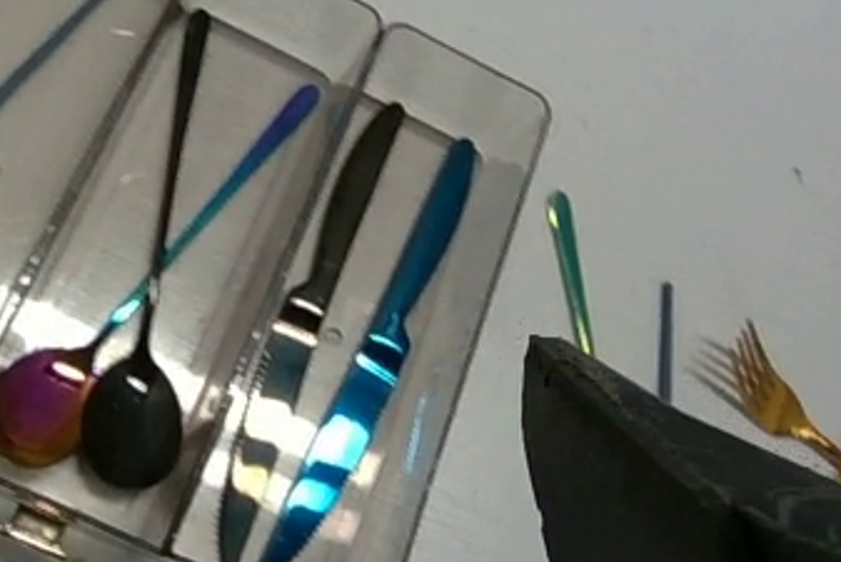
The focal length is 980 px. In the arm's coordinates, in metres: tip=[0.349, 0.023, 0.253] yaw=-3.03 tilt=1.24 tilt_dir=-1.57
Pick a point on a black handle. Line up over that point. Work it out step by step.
Black handle: pixel (358, 181)
Where the gripper would land: (75, 493)
Offset right in the picture ≈ 0.113 m
Offset up in the picture ≈ 0.137 m
Picture right, in the arm's axes = (cos(yaw), sin(yaw)) = (cos(-3.03), sin(-3.03)) = (-0.994, -0.111)
Picture up, in the arm's axes = (-sin(yaw), cos(yaw)) = (0.111, -0.994)
Move = offset right * picture right + offset up * picture up = 0.113 * (-0.994, -0.111) + 0.137 * (0.111, -0.994) = (-0.097, -0.149) m
Goal = tip + move = (0.349, 0.023) + (-0.097, -0.149) = (0.252, -0.126) m
Distance to move = sqrt((-0.097)^2 + (-0.149)^2) = 0.178 m
Lined up before moving (within 0.02 m)? 0.178 >= 0.02, so no
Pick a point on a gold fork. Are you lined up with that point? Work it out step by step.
Gold fork: pixel (734, 373)
Where the gripper would land: (75, 493)
Offset right in the picture ≈ 0.302 m
Offset up in the picture ≈ 0.064 m
Picture right, in the arm's axes = (cos(yaw), sin(yaw)) = (cos(-3.03), sin(-3.03)) = (-0.994, -0.111)
Picture up, in the arm's axes = (-sin(yaw), cos(yaw)) = (0.111, -0.994)
Move = offset right * picture right + offset up * picture up = 0.302 * (-0.994, -0.111) + 0.064 * (0.111, -0.994) = (-0.293, -0.097) m
Goal = tip + move = (0.349, 0.023) + (-0.293, -0.097) = (0.056, -0.074) m
Distance to move = sqrt((-0.293)^2 + (-0.097)^2) = 0.309 m
Lined up (within 0.02 m)? 0.309 >= 0.02, so no
